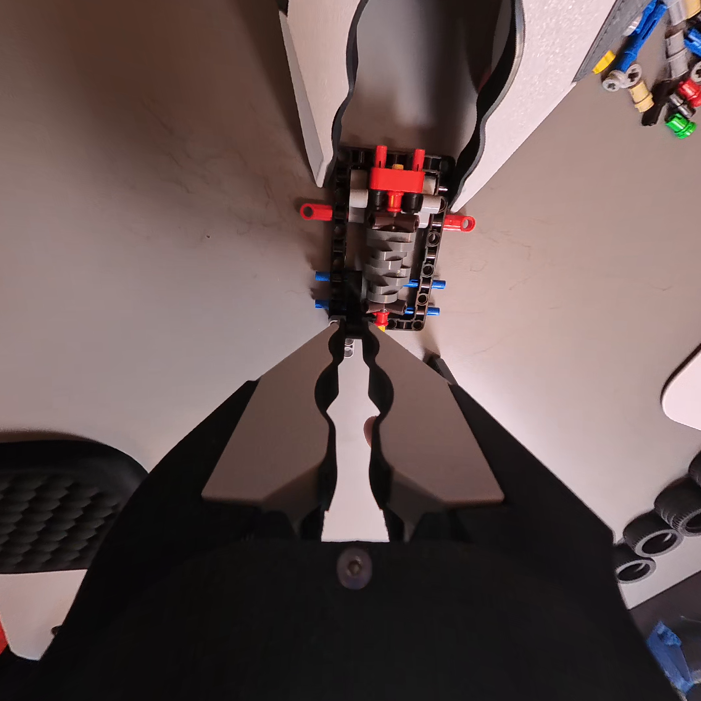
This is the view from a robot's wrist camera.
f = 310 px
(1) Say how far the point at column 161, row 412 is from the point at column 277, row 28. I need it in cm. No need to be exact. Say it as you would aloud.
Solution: Twenty-two centimetres.
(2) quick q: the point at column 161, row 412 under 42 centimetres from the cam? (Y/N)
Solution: Y.
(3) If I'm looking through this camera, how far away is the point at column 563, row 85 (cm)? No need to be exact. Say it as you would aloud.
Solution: Ten centimetres.
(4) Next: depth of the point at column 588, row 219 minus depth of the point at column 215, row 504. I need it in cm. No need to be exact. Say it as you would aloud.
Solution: Ten centimetres.
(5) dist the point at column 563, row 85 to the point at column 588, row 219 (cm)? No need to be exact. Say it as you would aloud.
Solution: Nine centimetres.
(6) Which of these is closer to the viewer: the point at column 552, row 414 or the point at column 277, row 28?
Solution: The point at column 277, row 28.
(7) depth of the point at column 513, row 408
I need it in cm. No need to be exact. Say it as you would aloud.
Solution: Twenty-two centimetres.
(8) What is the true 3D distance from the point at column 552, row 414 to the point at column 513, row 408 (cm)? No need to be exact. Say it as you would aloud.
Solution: Three centimetres.
